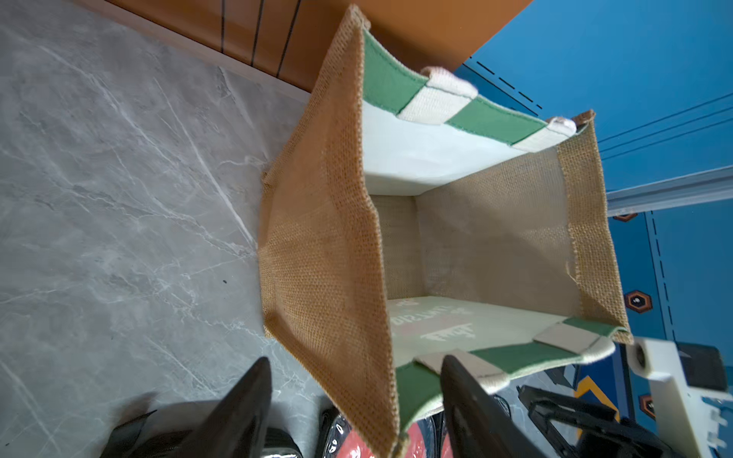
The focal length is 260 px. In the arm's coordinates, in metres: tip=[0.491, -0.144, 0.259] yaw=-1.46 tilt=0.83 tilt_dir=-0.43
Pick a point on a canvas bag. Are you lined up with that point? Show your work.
Canvas bag: pixel (467, 261)
Where the gripper would land if it went straight down: (258, 313)
Offset right in the image: about 0.236 m
Offset up in the image: about 0.058 m
Image right, in the arm's axes = (cos(yaw), sin(yaw)) = (cos(-1.46), sin(-1.46)) = (0.111, -0.994)
Image up, in the arm's axes = (-sin(yaw), cos(yaw)) = (0.994, 0.111)
Move = offset right * image right + offset up * image up = 0.236 * (0.111, -0.994) + 0.058 * (0.994, 0.111) = (0.084, -0.228) m
Goal = tip + move = (0.491, -0.144) + (0.084, -0.228) = (0.575, -0.372) m
Length of the move = sqrt(0.084^2 + (-0.228)^2) = 0.243 m
Lined up (within 0.02 m)? 0.243 >= 0.02, so no
